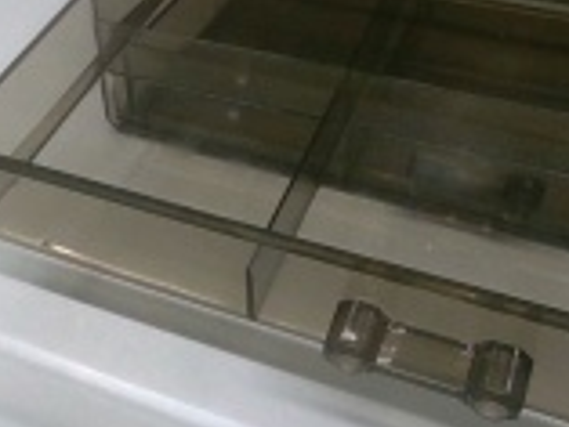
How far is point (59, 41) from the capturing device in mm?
197

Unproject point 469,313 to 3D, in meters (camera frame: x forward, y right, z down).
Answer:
(0.139, 0.031, 0.017)

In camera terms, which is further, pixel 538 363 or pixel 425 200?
pixel 425 200

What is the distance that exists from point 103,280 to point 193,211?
2.80 inches

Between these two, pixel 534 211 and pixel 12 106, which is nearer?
pixel 12 106

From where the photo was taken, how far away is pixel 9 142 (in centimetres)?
18.4

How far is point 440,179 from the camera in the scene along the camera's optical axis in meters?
0.223

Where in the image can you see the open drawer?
(302, 237)

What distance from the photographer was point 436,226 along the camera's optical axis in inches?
9.13

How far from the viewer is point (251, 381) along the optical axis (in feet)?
0.628

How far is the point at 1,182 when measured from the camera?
0.537 ft

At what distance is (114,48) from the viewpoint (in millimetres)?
226

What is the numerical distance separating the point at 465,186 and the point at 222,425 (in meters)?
0.093

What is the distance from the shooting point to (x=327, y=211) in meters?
0.234

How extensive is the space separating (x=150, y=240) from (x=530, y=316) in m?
0.073

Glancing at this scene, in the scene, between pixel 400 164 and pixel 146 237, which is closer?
pixel 146 237

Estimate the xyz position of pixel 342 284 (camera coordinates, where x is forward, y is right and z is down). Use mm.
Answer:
(145, 10, 13)

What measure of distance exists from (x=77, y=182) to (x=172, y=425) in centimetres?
6.2
